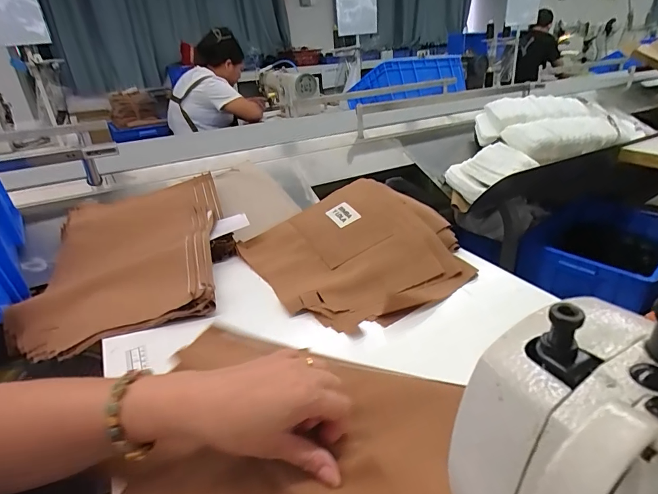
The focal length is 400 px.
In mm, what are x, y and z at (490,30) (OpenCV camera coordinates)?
(984, -1316, 2404)

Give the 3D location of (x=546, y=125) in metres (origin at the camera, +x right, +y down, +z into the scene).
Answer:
(0.606, -0.338, 1.104)

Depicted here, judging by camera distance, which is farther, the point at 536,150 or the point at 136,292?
the point at 536,150

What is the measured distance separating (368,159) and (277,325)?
2.405 ft

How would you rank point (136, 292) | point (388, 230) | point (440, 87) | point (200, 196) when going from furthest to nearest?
point (440, 87), point (200, 196), point (388, 230), point (136, 292)

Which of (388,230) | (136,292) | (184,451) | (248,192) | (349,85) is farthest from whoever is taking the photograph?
(349,85)

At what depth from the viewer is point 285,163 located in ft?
3.393

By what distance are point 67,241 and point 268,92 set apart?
167.6 centimetres

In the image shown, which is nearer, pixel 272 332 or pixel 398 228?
pixel 272 332

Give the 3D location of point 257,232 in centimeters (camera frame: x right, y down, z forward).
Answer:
(-12.7, -2.5, 70.4)

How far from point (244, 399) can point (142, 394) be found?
0.079m

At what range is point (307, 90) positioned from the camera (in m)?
1.893

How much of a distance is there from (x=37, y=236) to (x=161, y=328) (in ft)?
1.499

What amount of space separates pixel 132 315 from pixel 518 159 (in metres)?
0.943

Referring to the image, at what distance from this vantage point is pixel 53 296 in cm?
56.3

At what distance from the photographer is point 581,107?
1209 mm

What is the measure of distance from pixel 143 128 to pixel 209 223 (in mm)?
1734

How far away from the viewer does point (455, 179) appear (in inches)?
40.96

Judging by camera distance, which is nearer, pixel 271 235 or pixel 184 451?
pixel 184 451

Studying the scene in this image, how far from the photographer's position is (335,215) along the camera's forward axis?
0.658 meters

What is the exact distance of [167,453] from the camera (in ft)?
1.133

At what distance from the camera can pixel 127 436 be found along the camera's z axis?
11.61 inches

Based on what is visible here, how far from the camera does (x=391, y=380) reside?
1.309 feet
